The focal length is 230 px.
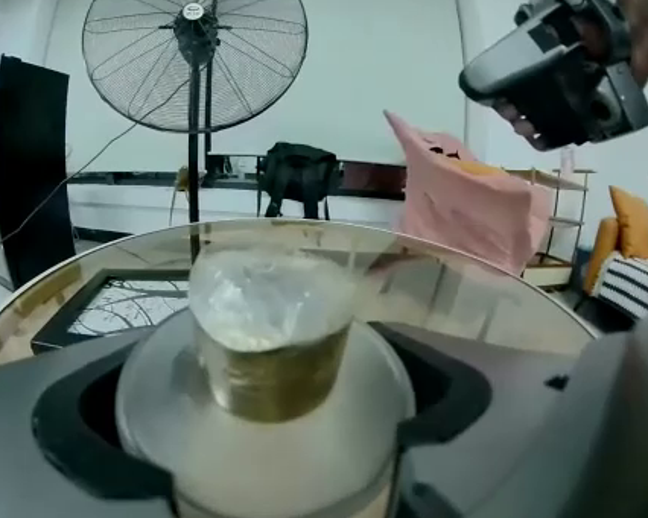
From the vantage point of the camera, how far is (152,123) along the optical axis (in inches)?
20.33

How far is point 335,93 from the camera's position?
123.4 cm

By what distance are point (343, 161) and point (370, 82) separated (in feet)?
1.842

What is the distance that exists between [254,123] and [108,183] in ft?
4.302

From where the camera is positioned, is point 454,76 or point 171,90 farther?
point 454,76

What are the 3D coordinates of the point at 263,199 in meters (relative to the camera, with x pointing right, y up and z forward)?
(-0.343, 0.340, 1.264)

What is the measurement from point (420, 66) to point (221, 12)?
4.466 ft

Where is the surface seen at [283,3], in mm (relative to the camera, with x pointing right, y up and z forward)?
(-87, 852, 478)

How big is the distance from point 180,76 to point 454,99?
172.2 centimetres

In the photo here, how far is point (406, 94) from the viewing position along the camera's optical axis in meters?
1.288

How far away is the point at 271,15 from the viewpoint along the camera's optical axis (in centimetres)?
49.3

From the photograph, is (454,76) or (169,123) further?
(454,76)

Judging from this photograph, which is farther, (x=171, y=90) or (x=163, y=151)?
(x=163, y=151)

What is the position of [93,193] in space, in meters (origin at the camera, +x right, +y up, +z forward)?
(-1.594, 0.392, 1.062)

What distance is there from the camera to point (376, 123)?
1.343 m

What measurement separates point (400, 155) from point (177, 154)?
153.0 centimetres

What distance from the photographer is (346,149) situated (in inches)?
54.55

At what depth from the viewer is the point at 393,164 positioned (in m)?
1.472

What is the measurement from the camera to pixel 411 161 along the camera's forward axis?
971 mm

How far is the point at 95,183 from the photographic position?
1240 millimetres

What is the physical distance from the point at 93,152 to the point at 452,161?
2.340 m
